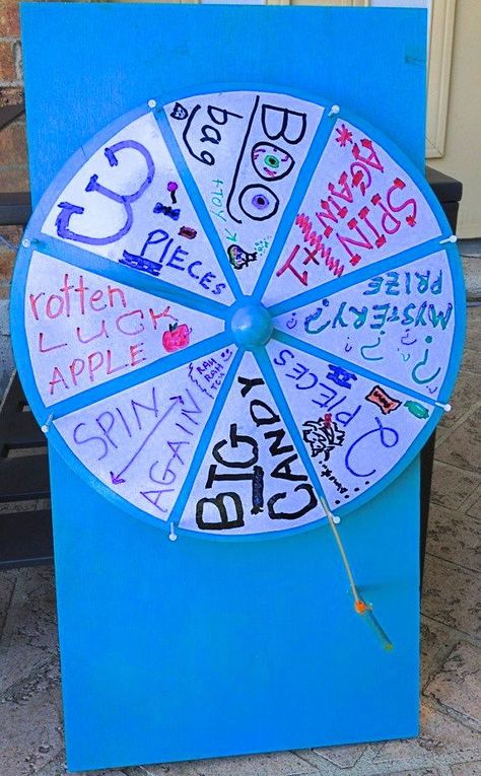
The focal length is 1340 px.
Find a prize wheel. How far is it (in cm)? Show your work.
Pixel: (237, 311)
Opposite edges: (30, 403), (444, 220)
Size in the image = √((444 - 30)² + (403 - 220)²) = 453 px
Physical size ≈ 60.6 cm
Distance = focal length · physical size / size in the image = 1340 · 60.6 / 453 = 179.3 cm
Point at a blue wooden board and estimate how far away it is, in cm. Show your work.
Pixel: (194, 594)
Opposite edges: (212, 10), (236, 753)
Size in the image = √((236 - 212)² + (753 - 10)²) = 743 px
Physical size ≈ 106.5 cm
Distance = focal length · physical size / size in the image = 1340 · 106.5 / 743 = 192.1 cm
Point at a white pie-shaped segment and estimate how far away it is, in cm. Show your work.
Pixel: (246, 164)
Opposite edges: (242, 91), (250, 292)
Size in the image = √((250 - 242)² + (292 - 91)²) = 201 px
Physical size ≈ 26.3 cm
Distance = focal length · physical size / size in the image = 1340 · 26.3 / 201 = 175.3 cm
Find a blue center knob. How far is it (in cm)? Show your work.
Pixel: (251, 326)
Opposite edges: (250, 349), (253, 302)
Size in the image = √((253 - 250)² + (349 - 302)²) = 47 px
Physical size ≈ 6.2 cm
Distance = focal length · physical size / size in the image = 1340 · 6.2 / 47 = 176.8 cm
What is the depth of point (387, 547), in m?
1.94
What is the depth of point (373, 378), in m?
1.83
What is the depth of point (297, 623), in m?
1.95
